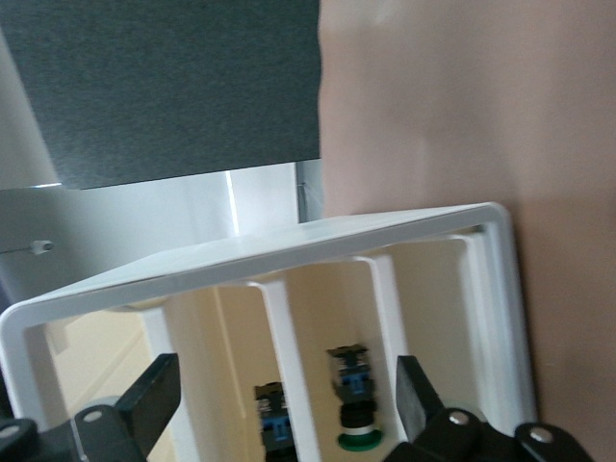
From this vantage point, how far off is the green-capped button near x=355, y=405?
Roughly 30.3 cm
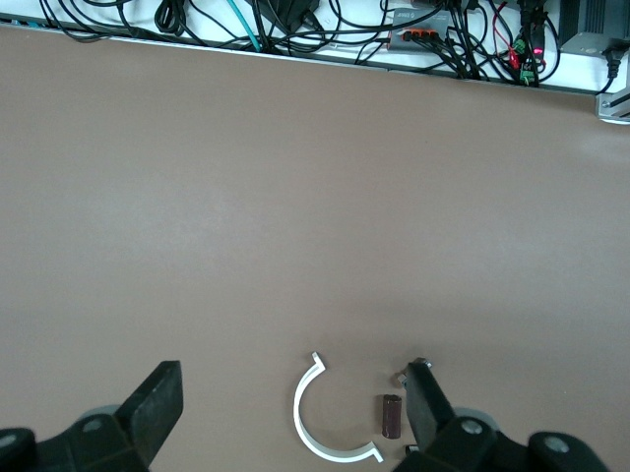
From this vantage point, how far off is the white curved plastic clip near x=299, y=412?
Roughly 61.9 cm
